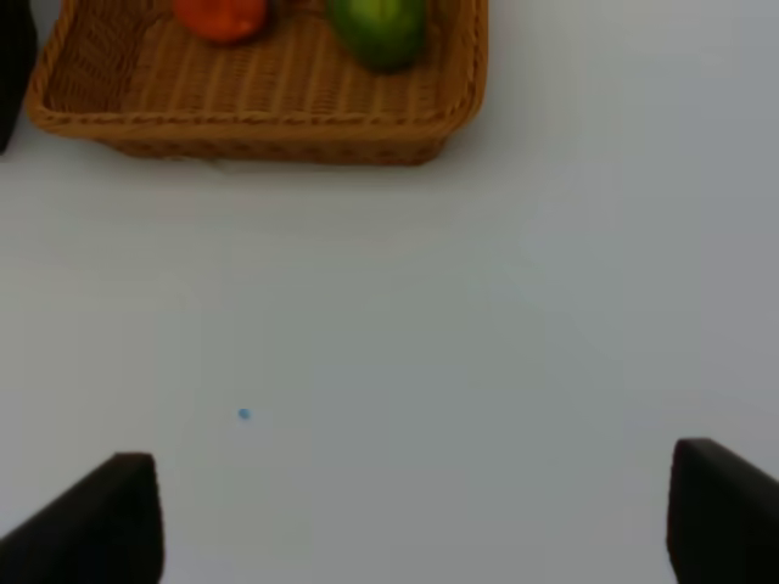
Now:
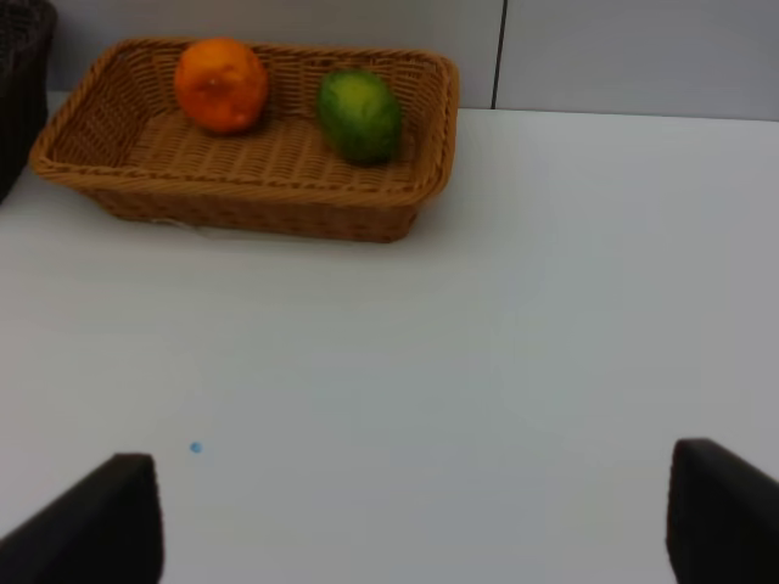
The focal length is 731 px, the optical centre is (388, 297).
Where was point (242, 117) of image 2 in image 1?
[247, 24]
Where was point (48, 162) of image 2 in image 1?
[46, 112]
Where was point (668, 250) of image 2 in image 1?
[728, 151]
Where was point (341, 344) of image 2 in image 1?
[378, 291]
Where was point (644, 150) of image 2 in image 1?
[700, 23]
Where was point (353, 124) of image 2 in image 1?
[371, 30]
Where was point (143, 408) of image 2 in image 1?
[185, 373]
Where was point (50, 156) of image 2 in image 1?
[47, 102]
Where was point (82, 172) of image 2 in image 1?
[84, 121]
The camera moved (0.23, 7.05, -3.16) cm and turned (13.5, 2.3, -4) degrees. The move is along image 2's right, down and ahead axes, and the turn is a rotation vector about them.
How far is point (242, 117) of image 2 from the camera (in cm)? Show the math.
In image 1: (247, 24)
Lens distortion: small
With the camera's turn undone = (247, 24) rotated by (-13.5, -2.3, 4) degrees = (238, 197)
Parallax in y = 197 - 117 = 80 px
Pixels from centre = 197 - 297 = -100 px
Depth = (focal length * move down - pixels from centre * move ahead) / parallax = (731 * 7.05 - (-100) * (-3.16)) / 80 = (5153.55 - 316) / 80 = 4837.55 / 80 = 60.5 cm
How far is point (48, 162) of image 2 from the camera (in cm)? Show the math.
In image 1: (46, 112)
Lens distortion: small
With the camera's turn undone = (46, 112) rotated by (-13.5, -2.3, 4) degrees = (30, 262)
Parallax in y = 262 - 162 = 100 px
Pixels from centre = 262 - 297 = -35 px
Depth = (focal length * move down - pixels from centre * move ahead) / parallax = (731 * 7.05 - (-35) * (-3.16)) / 100 = (5153.55 - 110.6) / 100 = 5042.95 / 100 = 50.4 cm
